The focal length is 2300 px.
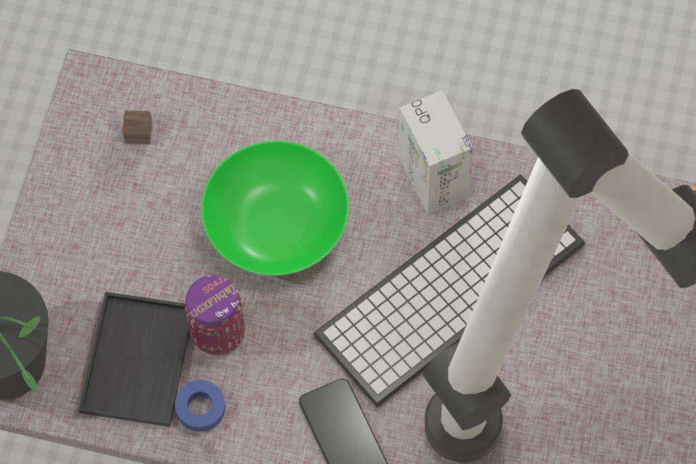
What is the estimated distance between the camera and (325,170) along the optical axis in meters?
3.06

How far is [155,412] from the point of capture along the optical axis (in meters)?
2.96

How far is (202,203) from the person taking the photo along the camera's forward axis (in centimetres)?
302.6

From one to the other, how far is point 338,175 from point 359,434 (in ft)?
1.15

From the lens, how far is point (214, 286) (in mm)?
2914

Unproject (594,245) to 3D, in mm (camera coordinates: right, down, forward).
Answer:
(327, 18, 3050)

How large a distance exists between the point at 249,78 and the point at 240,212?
81.2 centimetres

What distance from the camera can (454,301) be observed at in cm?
300.2

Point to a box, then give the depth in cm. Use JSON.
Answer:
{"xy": [435, 151], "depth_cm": 294.0}

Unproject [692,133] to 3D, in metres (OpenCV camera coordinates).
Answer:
(0.569, -0.162, 3.795)

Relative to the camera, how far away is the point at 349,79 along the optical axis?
3.85 meters

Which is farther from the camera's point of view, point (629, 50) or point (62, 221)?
point (629, 50)

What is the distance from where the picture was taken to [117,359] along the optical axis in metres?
2.99

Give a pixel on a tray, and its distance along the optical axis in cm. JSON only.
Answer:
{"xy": [136, 359], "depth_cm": 299.1}

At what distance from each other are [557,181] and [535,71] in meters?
1.52

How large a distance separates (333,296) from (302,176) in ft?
0.57

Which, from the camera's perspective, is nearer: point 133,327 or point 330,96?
point 133,327

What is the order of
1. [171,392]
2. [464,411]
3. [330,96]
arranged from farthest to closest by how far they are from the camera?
[330,96]
[171,392]
[464,411]

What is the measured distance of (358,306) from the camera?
3.00m
